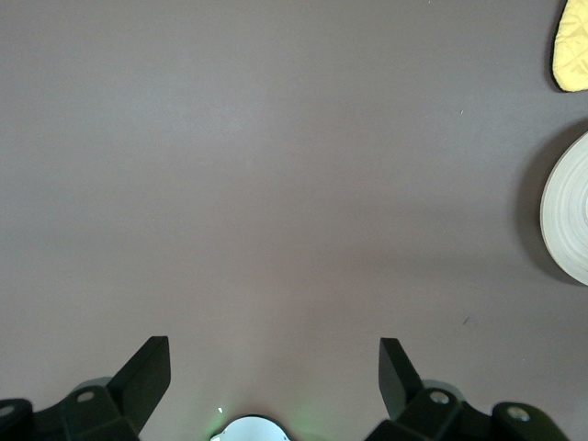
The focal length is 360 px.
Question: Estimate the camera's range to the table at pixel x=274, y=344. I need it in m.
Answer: I'd say 0.694 m.

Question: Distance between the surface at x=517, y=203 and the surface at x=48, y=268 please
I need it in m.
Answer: My estimate is 0.882 m.

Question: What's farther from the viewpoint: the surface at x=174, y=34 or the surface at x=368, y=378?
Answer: It would be the surface at x=368, y=378.

